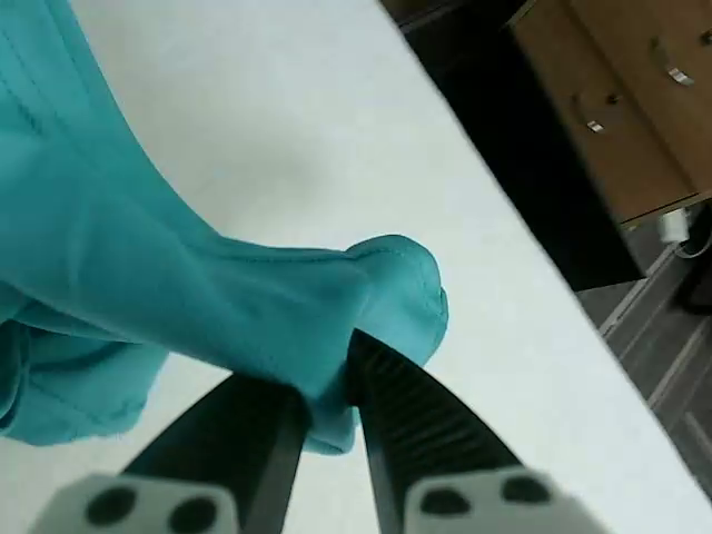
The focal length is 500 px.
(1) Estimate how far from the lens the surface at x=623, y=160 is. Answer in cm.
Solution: The depth is 115.4 cm.
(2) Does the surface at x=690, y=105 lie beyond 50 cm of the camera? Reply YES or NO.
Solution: YES
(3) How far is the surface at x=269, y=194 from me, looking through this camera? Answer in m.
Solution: Looks like 0.301 m.
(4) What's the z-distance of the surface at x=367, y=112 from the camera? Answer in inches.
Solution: 13.4 in.
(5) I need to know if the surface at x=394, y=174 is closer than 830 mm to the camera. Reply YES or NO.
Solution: YES
